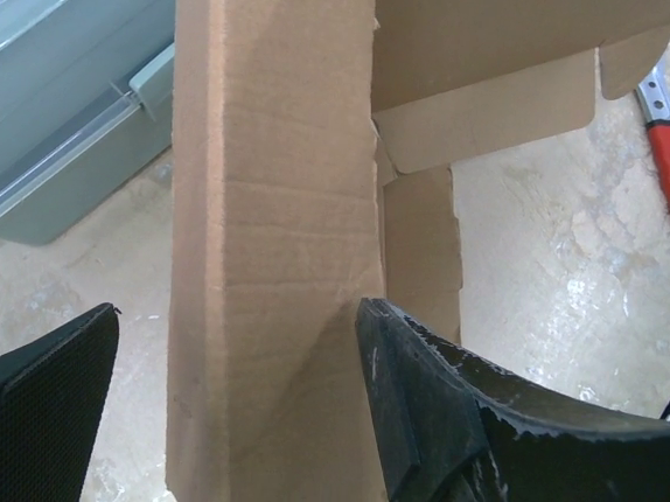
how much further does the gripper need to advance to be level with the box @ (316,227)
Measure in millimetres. about 22 mm
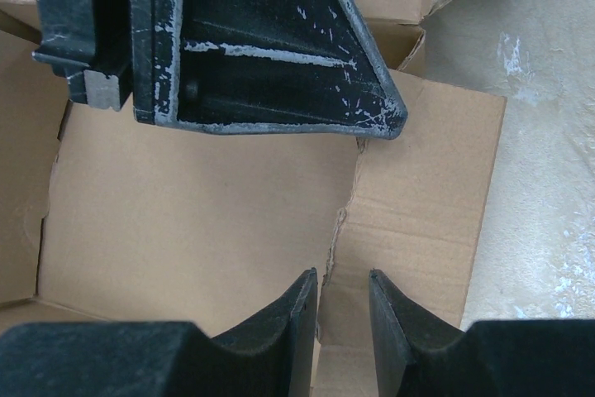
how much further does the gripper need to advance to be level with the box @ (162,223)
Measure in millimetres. about 77 mm
